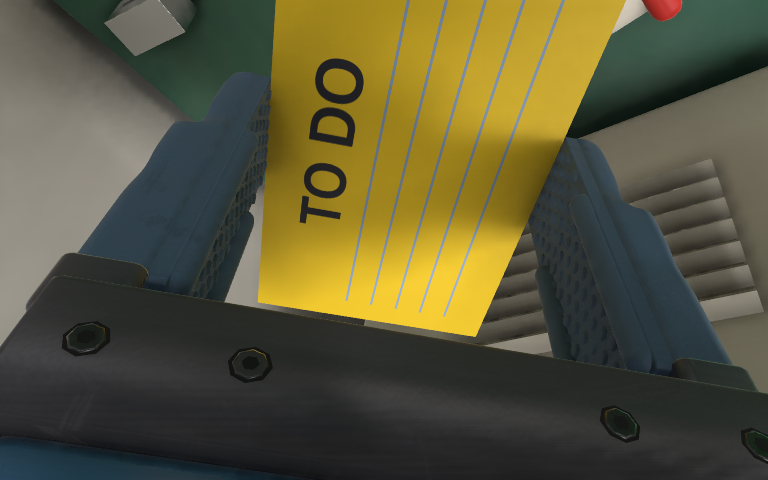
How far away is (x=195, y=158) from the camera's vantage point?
0.105 m

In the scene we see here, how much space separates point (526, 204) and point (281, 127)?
0.071m

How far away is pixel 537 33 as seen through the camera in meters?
0.127

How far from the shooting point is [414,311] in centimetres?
18.7

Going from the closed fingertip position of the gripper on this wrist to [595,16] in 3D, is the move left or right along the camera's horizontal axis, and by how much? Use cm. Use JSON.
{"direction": "right", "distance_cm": 4.0}

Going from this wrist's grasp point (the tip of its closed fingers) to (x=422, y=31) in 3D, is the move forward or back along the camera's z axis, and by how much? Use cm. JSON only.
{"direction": "back", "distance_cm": 2.4}

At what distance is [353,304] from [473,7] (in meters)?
0.101

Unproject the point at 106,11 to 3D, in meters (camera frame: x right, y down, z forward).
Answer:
(-0.143, -0.118, 0.286)

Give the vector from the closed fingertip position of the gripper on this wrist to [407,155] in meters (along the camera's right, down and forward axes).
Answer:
(-0.001, 0.001, -0.003)

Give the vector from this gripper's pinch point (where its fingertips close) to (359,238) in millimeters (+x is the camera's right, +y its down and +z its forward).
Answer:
(-14, 23, 16)

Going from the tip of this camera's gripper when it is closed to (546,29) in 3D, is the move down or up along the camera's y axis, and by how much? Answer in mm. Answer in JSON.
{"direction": "up", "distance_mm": 24}

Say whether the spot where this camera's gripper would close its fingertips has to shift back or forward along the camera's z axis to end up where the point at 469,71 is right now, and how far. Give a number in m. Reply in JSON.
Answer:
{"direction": "back", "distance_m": 0.018}

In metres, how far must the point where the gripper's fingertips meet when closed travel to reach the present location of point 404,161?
0.003

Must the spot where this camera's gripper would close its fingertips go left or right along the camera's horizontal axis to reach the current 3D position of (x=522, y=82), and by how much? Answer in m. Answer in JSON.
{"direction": "right", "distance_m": 0.027}

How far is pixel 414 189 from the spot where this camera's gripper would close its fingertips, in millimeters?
11

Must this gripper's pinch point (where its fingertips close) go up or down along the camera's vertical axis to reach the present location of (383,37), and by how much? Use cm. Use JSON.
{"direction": "up", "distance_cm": 2.3}

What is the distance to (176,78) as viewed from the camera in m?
0.315

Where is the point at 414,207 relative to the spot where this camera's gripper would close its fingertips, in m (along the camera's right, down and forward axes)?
(0.002, 0.014, 0.008)

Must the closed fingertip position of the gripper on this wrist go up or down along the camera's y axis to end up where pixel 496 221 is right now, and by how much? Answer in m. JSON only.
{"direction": "down", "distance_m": 0.018}

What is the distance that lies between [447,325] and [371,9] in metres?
0.107
